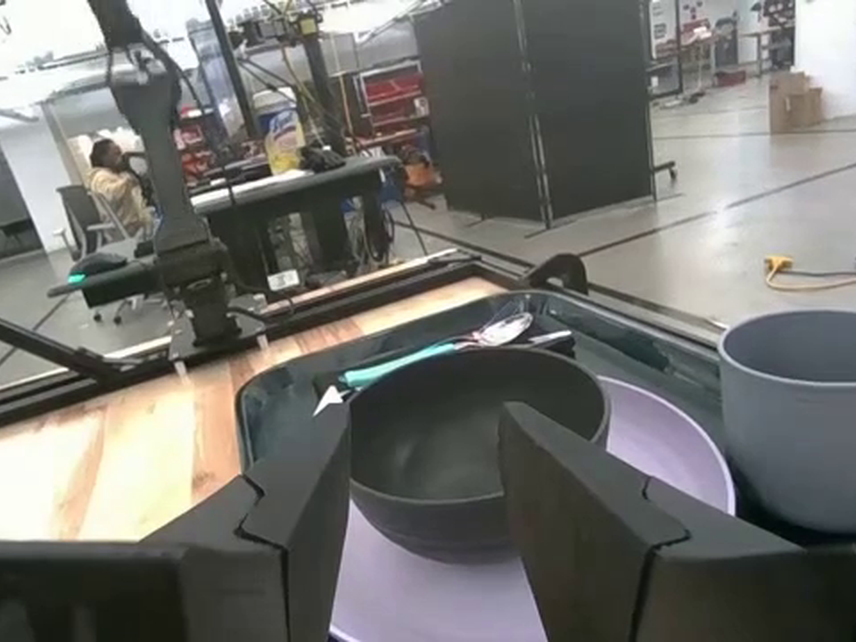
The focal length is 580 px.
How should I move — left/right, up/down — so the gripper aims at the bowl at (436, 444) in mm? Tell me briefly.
It needs 32 mm to the right and 145 mm down.
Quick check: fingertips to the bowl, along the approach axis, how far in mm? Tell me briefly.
221 mm along the approach axis.
